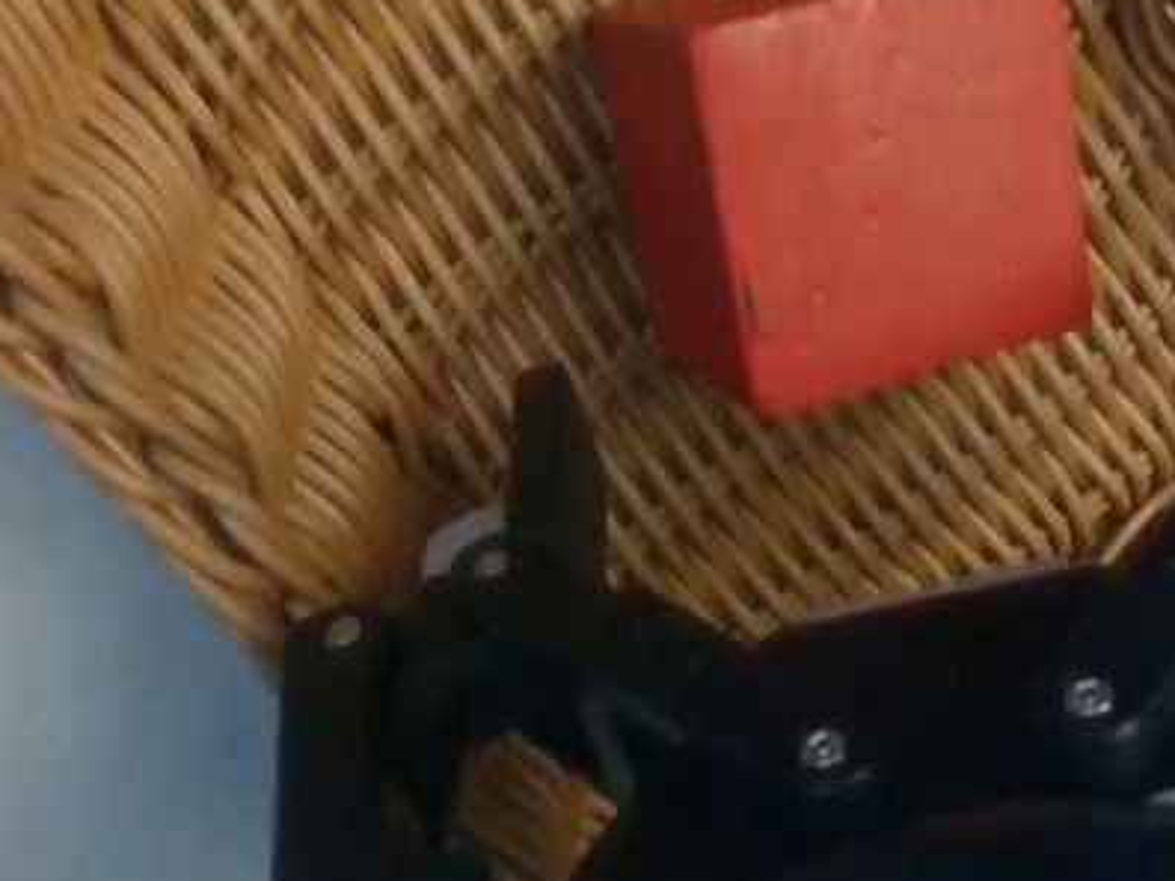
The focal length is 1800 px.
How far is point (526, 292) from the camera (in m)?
0.276
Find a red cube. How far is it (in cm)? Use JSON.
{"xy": [847, 129], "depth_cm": 22.6}
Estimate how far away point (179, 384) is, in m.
0.222
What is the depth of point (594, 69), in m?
0.267
